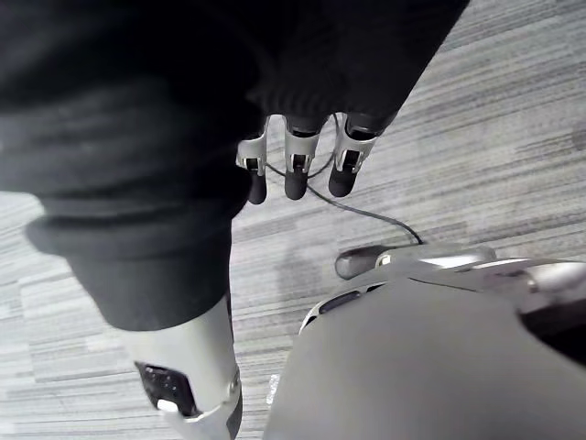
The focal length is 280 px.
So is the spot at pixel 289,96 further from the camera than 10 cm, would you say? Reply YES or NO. NO
